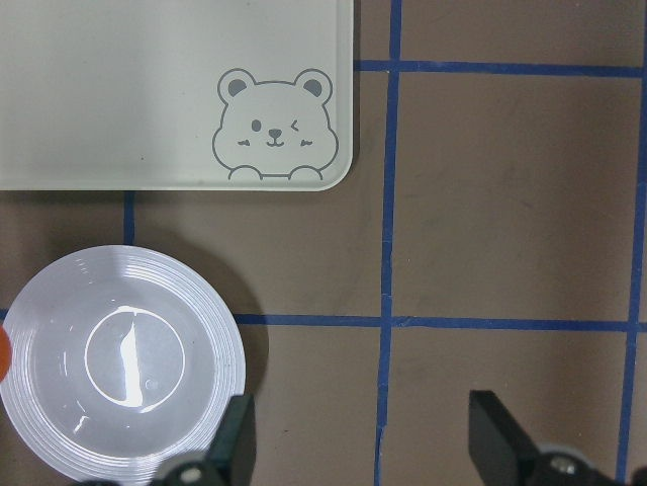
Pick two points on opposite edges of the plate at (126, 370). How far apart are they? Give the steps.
Actual size ≈ 22.2 cm
Opposite edges: (13, 425), (221, 300)
Size in the image = √((221 - 13)² + (425 - 300)²) = 243 px
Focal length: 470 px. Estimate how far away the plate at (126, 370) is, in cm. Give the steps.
Distance from the camera = focal length × actual size / size in the image = 470 × 22.2 / 243 = 42.9 cm
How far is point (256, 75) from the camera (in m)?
0.43
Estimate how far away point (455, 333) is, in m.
0.45
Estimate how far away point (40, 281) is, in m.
0.41
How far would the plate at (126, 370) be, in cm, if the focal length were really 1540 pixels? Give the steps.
Distance from the camera = focal length × actual size / size in the image = 1540 × 22.2 / 243 = 140.7 cm
